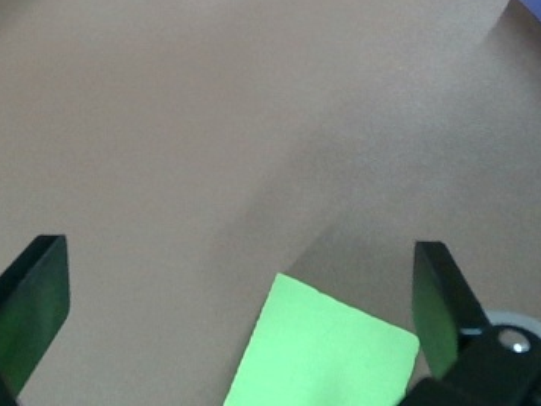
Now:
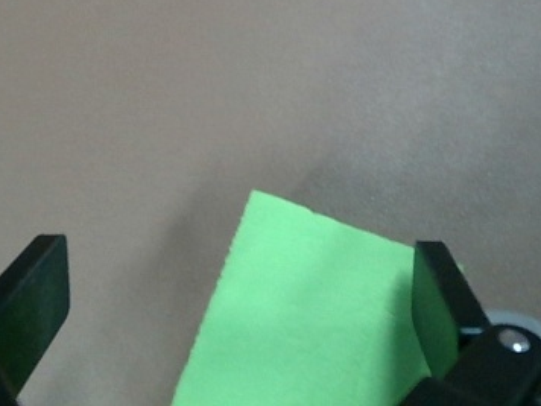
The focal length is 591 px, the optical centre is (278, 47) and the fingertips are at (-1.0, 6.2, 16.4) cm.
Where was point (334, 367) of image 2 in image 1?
out of view
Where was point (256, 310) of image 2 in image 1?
[281, 388]
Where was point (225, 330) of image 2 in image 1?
[252, 401]
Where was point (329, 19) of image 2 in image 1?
[340, 109]
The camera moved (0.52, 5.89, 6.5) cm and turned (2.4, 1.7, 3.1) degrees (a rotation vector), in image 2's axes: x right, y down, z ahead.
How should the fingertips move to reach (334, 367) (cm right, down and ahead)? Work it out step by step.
In image 1: out of view, so can't triangulate
Estimated depth ~ 14.2 cm
Right of the camera = (x - centre x) * depth / focal length = (334 - 278) * 14.2 / 591 = 1.3 cm
Down from the camera = (y - centre y) * depth / focal length = (367 - 47) * 14.2 / 591 = 7.7 cm
Offset = (right, down, depth) - fingertips = (1.3, 7.7, 14.2) - (-1.0, 6.2, 16.4) = (2.3, 1.5, -2.2) cm
Between the fingers? maybe
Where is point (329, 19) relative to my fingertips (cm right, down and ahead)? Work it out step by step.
In image 1: (340, 109)
Lens distortion: small
Corrected for the turn = (340, 109) rotated by (-2.4, -1.7, -3.1) degrees = (327, 131)
Disparity in y = 131 - 19 = 112 px
Pixels from centre = 131 - 47 = 84 px
Depth = (focal length * move down - pixels from centre * move ahead) / disparity = (591 * 5.89 - 84 * 6.5) / 112 = (3480.99 - 546) / 112 = 2934.99 / 112 = 26.2 cm
Right of the camera = (x - centre x) * depth / focal length = (329 - 278) * 26.2 / 591 = 2.3 cm
Down from the camera = (y - centre y) * depth / focal length = (19 - 47) * 26.2 / 591 = -1.2 cm
Offset = (right, down, depth) - fingertips = (2.3, -1.2, 26.2) - (-1.0, 6.2, 16.4) = (3.3, -7.4, 9.8) cm
Between the fingers? no
